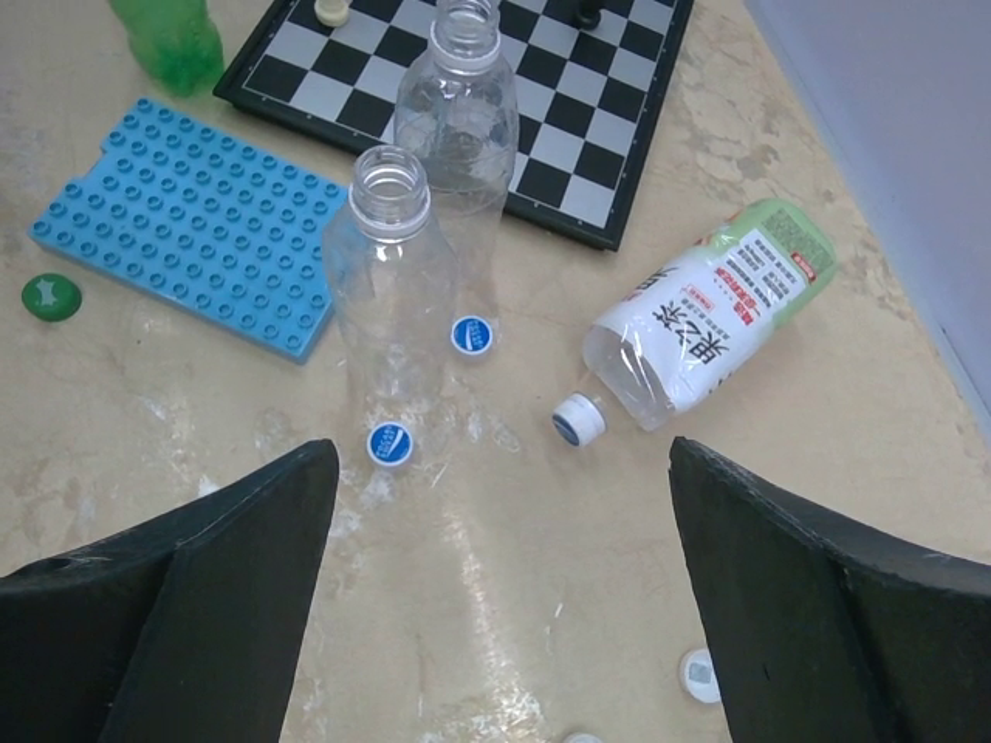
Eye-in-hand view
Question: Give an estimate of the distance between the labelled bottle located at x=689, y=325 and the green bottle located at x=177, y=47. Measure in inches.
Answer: Around 15.5 inches, point to point.

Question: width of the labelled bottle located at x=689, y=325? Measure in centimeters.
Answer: 8.0 centimeters wide.

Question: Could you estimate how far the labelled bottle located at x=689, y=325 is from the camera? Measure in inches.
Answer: The camera is 15.0 inches from the labelled bottle located at x=689, y=325.

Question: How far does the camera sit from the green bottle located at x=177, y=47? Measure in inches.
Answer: The depth is 16.2 inches.

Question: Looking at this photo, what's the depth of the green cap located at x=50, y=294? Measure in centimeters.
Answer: Close to 37.6 centimeters.

